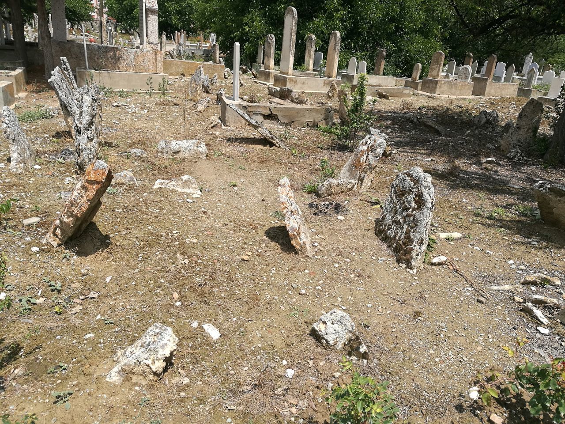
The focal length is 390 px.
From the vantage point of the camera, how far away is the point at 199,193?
5848 millimetres

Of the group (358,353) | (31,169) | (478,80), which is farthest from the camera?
(478,80)

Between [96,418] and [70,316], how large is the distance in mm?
1134

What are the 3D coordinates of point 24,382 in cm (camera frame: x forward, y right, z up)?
(272, -179, -118)

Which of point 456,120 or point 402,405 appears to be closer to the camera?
point 402,405

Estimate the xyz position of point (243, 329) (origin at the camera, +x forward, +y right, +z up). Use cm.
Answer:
(342, -34, -103)

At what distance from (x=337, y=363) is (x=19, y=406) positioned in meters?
2.23

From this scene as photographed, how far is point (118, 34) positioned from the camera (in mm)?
44594

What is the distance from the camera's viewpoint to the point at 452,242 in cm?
505

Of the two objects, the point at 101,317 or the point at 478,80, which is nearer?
the point at 101,317

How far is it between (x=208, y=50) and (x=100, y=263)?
26047 mm

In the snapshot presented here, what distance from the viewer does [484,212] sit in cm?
598

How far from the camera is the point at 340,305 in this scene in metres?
3.81

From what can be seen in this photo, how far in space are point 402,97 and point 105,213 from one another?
588 inches

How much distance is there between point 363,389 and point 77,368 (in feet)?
6.72

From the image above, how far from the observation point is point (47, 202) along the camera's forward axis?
5020 mm

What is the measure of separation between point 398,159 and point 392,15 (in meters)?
15.8

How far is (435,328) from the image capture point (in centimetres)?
360

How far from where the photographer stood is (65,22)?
13.4 m

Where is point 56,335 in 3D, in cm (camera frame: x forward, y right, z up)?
(314, -181, -99)

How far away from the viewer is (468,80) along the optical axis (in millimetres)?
19688

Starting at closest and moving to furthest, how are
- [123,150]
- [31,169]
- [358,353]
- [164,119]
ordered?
[358,353], [31,169], [123,150], [164,119]

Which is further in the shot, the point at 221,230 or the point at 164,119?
the point at 164,119
